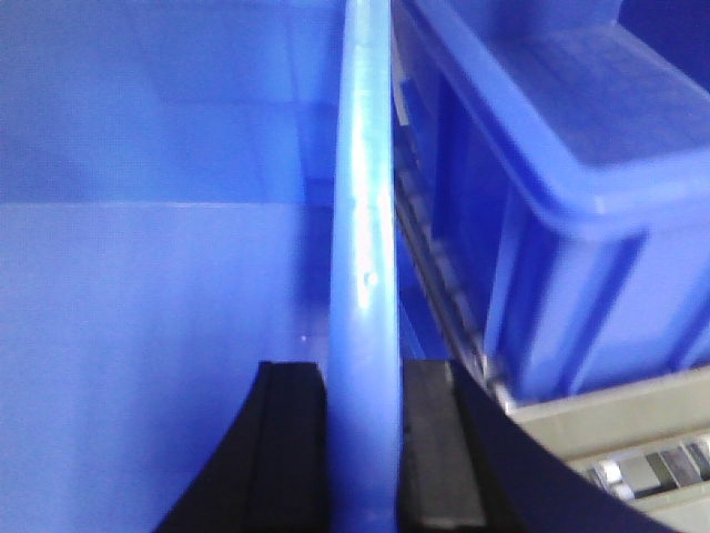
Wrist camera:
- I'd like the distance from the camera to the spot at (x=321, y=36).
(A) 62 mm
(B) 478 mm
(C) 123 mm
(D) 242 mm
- D
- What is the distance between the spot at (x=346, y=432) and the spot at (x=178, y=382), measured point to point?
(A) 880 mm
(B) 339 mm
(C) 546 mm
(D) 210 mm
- D
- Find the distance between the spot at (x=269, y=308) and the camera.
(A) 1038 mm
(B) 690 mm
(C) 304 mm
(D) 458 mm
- C
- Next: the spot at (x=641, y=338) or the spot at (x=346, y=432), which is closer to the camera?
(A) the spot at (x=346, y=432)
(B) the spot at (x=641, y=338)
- A
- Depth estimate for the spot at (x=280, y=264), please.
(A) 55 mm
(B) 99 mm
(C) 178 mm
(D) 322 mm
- D
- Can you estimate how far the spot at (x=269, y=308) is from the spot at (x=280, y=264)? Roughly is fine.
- 30 mm
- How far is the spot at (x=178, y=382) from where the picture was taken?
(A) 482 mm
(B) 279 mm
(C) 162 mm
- B
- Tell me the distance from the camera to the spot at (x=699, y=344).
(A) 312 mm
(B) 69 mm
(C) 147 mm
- A
